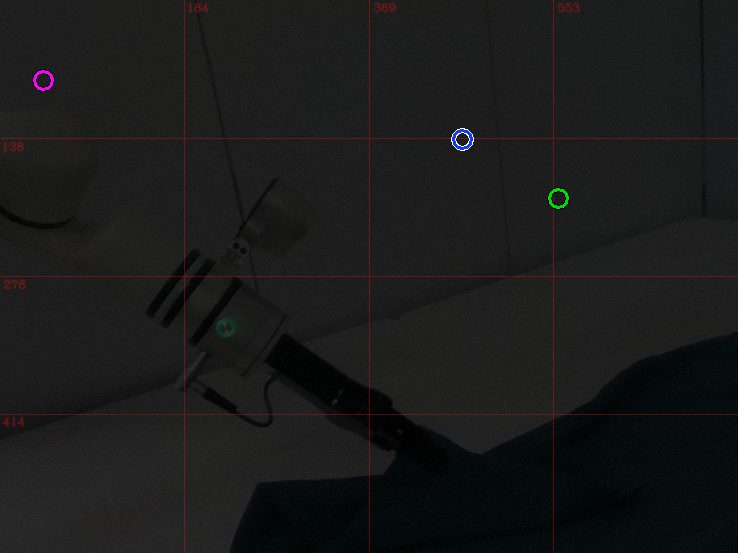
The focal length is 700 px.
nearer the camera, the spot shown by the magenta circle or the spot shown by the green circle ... spot shown by the magenta circle
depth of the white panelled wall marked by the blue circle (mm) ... 953
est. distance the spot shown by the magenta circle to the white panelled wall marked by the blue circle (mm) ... 516
